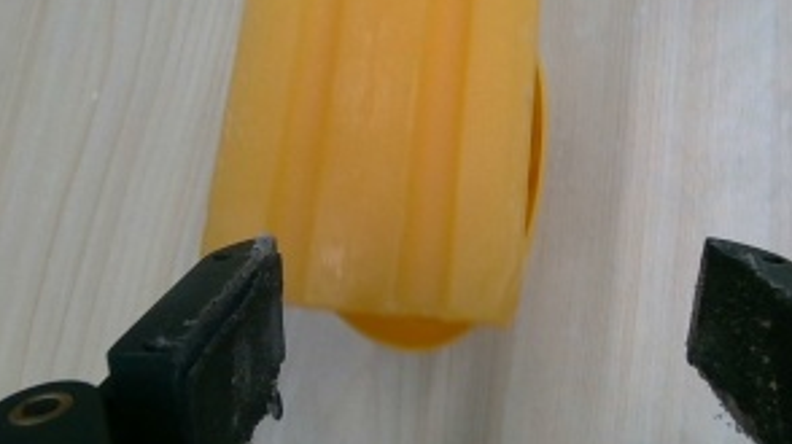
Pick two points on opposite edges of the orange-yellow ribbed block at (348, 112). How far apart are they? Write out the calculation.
True size ≈ 6.9 cm
Opposite edges: (230, 96), (531, 137)
Size in pixels = √((531 − 230)² + (137 − 96)²) = 304 px
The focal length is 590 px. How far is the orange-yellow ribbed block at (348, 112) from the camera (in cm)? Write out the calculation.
Depth = focal length × true size ÷ size in pixels = 590 × 6.9 ÷ 304 = 13.4 cm
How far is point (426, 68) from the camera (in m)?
0.130
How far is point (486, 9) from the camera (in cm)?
13.2
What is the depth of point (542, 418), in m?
0.195
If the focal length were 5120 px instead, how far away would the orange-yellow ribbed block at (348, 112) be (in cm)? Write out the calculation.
Depth = focal length × true size ÷ size in pixels = 5120 × 6.9 ÷ 304 = 116.2 cm
